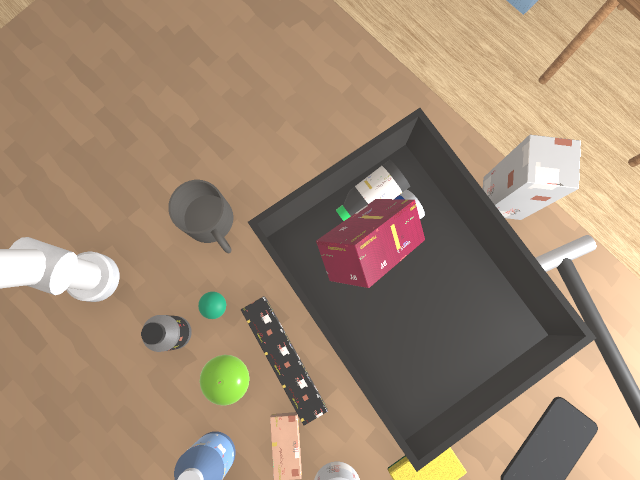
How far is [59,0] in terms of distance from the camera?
91.1 cm

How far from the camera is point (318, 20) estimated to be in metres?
0.903

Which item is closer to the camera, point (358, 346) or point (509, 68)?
point (358, 346)

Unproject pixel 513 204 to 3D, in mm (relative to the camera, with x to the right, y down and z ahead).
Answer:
(285, -52, 758)

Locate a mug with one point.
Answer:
[201,212]

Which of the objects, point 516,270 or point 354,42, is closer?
point 516,270

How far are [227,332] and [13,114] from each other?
0.523m

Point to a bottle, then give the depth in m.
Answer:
(374, 189), 0.763 m

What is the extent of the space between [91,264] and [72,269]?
9.3 cm

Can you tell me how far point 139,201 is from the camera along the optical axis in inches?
33.43

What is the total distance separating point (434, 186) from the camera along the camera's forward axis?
0.849 meters

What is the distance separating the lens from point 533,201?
0.731m

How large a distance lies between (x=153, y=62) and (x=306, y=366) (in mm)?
577

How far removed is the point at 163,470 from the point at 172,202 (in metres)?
0.405

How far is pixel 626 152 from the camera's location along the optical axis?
161.8cm

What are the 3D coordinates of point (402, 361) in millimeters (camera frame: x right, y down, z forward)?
(129, 189, 802)

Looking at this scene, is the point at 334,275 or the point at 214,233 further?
the point at 214,233

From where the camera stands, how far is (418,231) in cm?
72.4

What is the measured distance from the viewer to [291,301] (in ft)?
2.693
